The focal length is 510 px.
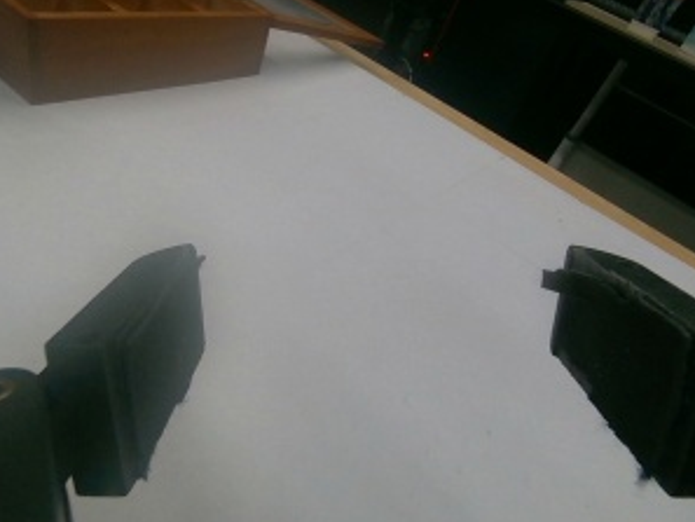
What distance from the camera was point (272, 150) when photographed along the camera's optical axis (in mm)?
341

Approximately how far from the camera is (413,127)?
45.1 centimetres

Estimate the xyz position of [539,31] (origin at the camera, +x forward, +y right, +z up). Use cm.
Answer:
(164.1, 61.8, 73.9)

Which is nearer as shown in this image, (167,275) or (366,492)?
(167,275)

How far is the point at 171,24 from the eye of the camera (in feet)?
1.092

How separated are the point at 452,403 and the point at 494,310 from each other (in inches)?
3.17

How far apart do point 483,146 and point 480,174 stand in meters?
0.060

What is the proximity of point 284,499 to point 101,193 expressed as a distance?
17.4cm

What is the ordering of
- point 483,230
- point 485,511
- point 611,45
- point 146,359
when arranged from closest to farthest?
point 146,359, point 485,511, point 483,230, point 611,45

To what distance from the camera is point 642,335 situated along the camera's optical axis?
0.077 m

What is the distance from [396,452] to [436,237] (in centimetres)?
16.1

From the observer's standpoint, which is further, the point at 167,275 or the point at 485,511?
the point at 485,511

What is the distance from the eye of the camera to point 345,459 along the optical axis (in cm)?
18.8

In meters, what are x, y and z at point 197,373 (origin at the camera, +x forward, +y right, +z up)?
(0.194, -0.057, -0.043)

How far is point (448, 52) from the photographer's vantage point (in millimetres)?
1942

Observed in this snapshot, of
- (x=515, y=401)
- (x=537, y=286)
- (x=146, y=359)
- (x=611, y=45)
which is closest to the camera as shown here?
(x=146, y=359)

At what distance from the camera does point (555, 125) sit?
1664mm

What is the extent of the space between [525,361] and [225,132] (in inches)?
9.18

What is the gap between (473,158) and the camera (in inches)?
17.55

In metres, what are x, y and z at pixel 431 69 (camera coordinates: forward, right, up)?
(2.014, 0.333, 0.758)

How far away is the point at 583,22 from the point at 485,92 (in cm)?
83.4

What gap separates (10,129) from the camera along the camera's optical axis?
0.265 m

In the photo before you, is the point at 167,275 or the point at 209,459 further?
the point at 209,459
